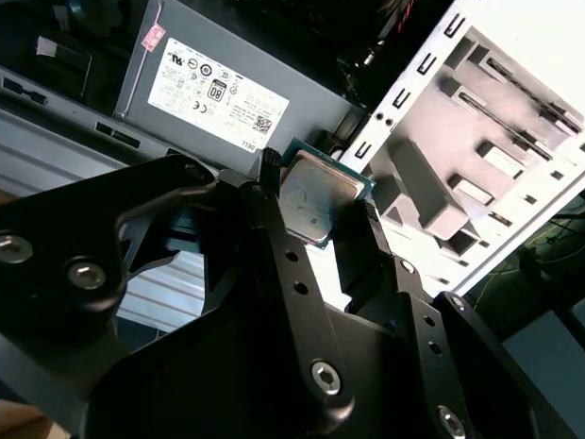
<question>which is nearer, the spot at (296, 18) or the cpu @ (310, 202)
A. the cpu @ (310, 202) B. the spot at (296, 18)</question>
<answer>A.</answer>
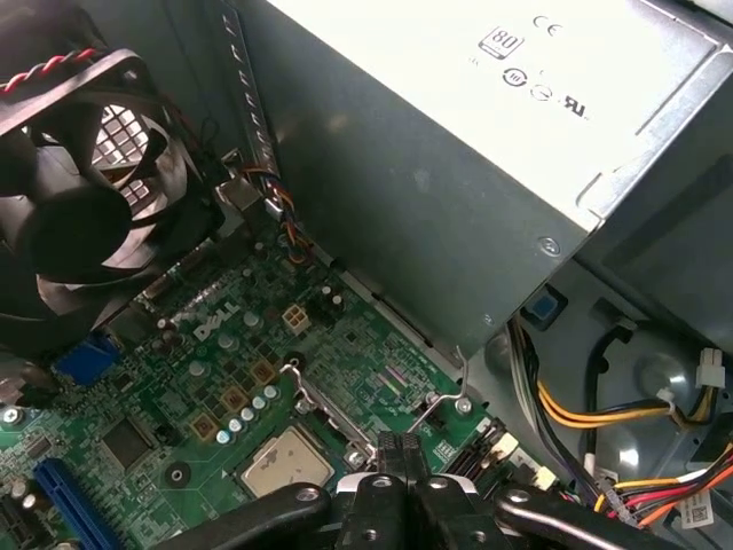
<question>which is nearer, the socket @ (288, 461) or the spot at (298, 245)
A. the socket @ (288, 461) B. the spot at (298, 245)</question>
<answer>A.</answer>
